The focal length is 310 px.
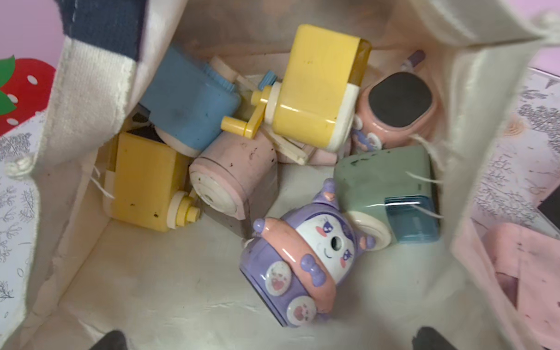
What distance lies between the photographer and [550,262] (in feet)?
0.714

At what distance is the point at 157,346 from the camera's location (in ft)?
0.746

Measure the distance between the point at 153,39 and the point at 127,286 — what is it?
20.2 cm

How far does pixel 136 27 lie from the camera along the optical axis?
4.97 inches

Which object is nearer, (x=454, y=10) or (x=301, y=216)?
(x=454, y=10)

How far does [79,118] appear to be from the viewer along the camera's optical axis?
119mm

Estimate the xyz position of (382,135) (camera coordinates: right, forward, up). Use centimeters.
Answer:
(8.8, 27.2, 3.2)

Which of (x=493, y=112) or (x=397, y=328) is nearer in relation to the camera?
(x=493, y=112)

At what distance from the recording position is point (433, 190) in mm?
240

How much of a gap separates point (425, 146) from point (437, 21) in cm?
15.7

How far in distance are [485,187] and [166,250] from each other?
0.319 m

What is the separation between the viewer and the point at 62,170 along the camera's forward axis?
4.92 inches

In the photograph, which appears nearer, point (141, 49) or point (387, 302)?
point (141, 49)

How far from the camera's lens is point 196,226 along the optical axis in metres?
0.308

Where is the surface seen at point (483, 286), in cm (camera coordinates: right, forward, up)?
(7.6, 12.0, -3.9)

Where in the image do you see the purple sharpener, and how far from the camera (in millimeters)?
(291, 267), 199 millimeters

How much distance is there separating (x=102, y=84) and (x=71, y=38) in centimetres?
1.9

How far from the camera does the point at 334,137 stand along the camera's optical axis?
25.4 cm
